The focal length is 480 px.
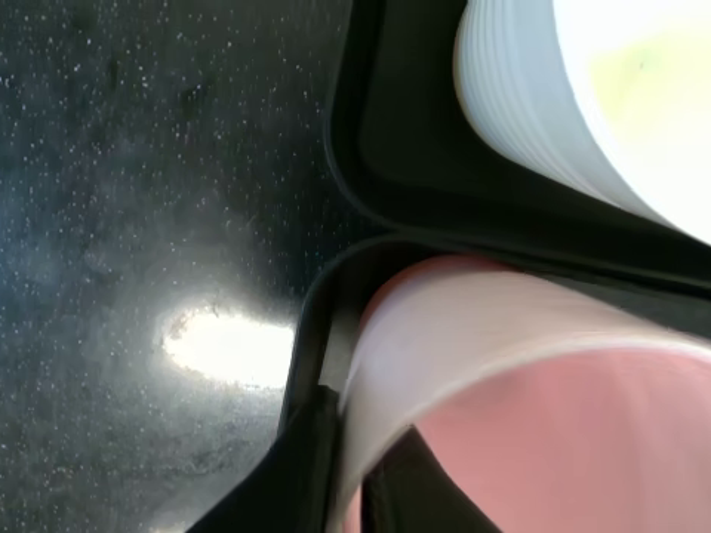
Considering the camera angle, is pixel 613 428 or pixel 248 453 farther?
pixel 248 453

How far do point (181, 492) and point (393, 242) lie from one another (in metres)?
0.11

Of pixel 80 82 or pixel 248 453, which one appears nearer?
pixel 80 82

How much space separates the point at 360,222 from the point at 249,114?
4.5 centimetres

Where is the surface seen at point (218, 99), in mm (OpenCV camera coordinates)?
(-39, -47, 134)

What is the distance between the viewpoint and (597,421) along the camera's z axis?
4.99 inches

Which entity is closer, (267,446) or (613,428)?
(613,428)

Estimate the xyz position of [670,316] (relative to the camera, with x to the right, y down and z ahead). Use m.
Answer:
(0.096, 0.015, 0.151)

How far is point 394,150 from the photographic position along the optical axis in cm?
14.4

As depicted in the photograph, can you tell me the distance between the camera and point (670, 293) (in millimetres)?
150

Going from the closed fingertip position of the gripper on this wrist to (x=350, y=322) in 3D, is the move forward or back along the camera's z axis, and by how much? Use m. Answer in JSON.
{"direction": "forward", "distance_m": 0.053}

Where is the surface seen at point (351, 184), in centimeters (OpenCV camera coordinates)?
(-0.1, -2.4, 13.9)

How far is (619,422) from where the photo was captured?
0.12m

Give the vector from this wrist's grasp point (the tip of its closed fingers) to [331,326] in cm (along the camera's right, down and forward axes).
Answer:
(-0.2, -1.7, 5.2)

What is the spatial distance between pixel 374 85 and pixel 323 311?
6.8 cm

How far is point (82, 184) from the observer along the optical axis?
134 mm

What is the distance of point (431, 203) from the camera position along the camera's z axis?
0.14 metres

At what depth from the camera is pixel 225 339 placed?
0.15 m

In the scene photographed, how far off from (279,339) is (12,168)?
0.303ft

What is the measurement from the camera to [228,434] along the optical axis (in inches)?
5.93

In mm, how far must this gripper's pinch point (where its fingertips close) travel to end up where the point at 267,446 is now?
66

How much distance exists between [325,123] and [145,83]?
52mm

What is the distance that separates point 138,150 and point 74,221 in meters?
0.03

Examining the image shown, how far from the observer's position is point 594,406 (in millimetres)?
128

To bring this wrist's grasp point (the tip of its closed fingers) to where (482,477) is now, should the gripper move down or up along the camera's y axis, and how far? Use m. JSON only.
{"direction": "down", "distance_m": 0.021}
